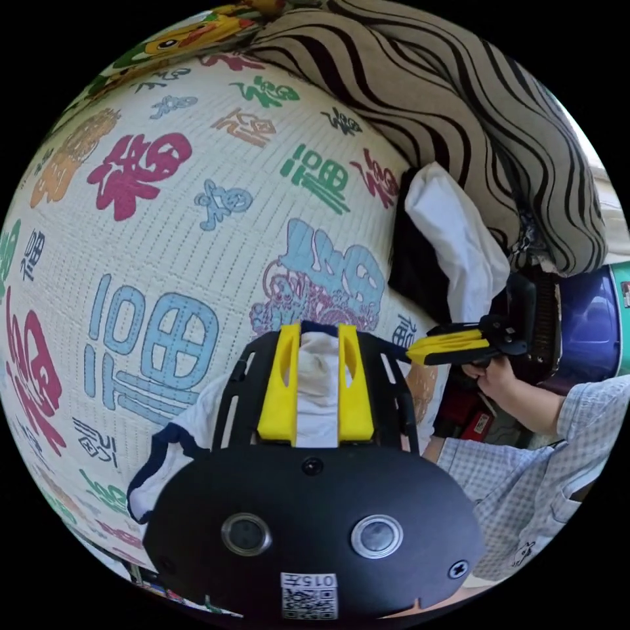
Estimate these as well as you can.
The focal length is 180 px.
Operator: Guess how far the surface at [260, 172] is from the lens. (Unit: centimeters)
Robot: 15 centimeters
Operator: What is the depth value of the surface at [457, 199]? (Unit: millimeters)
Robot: 206 millimeters
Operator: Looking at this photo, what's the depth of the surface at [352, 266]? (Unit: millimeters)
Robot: 205 millimeters
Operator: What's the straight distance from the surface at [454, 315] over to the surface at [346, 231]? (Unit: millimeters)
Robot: 235 millimeters
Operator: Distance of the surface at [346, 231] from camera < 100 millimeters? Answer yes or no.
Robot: no
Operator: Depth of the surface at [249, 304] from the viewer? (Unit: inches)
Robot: 6 inches
